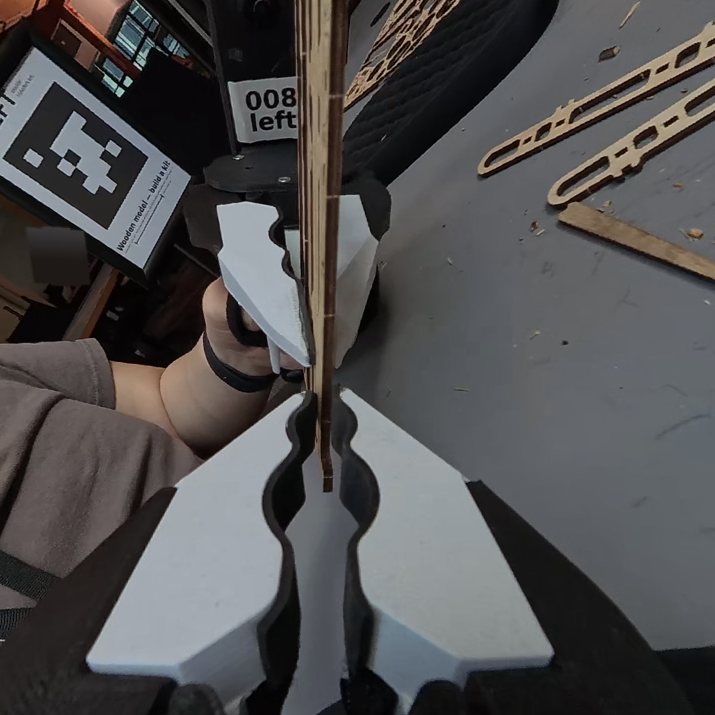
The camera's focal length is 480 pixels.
Of point (331,626) and point (703,9), which has the smaller depth? Tell me briefly.
Answer:
Point (331,626) is nearer the lens.
How far does point (261,11) lie from the point of view of this shot? Tell me briefly.
Answer:
Roughly 21.8 centimeters.
What's the distance from my viewpoint to point (221,115)? Tell me briefly.
Answer:
The camera is 134.2 centimeters from point (221,115).
What's the camera's distance to point (597,520)? Tell me briefly.
Answer:
13.1 centimeters.
Give me the depth of point (23,330). Tell me briefly.
Answer:
Point (23,330) sits about 315.4 centimeters away.
